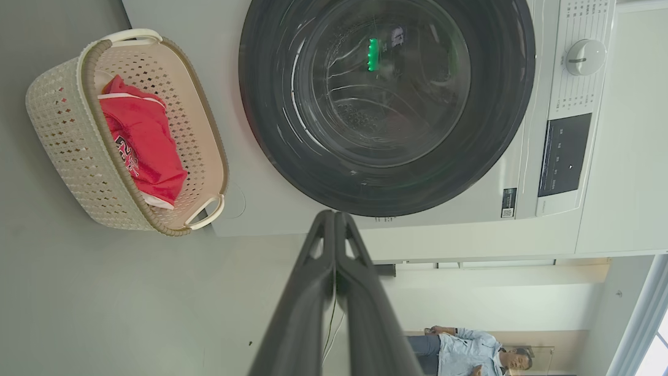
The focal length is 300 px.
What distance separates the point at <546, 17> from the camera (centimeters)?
~42.1 cm
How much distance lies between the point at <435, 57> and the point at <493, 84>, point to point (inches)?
~3.8 in
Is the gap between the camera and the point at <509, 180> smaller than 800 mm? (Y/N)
Y
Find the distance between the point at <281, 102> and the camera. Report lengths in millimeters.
~481 mm
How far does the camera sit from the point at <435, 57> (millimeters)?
~463 mm
